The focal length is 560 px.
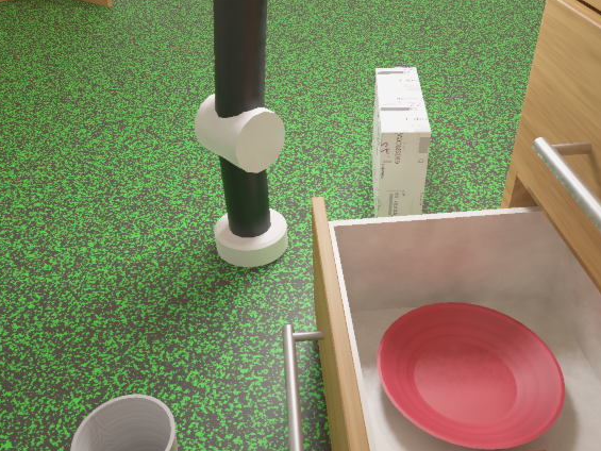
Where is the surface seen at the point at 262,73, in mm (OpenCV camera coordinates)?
(-40, -159, 589)

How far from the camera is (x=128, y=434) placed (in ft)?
1.478

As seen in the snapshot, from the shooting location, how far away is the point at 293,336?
0.480 m

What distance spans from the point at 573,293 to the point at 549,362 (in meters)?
0.084

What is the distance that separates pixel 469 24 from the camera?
1397 millimetres

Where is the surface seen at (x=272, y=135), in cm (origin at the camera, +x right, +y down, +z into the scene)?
(-3.1, -9.9, 61.9)

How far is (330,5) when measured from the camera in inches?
61.94

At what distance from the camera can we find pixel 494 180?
2.751 feet

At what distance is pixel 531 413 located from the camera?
48.5 centimetres

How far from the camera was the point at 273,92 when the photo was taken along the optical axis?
1.123m

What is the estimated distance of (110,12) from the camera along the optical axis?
161.3 centimetres

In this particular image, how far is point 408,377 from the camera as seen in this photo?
1.729ft

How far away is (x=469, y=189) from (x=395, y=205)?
16.9cm

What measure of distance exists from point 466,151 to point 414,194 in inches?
10.11

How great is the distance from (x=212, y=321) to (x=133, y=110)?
0.604 metres

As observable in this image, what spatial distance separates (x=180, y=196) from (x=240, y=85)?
0.984 feet

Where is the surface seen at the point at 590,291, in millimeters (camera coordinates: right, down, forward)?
(273, 62, 529)
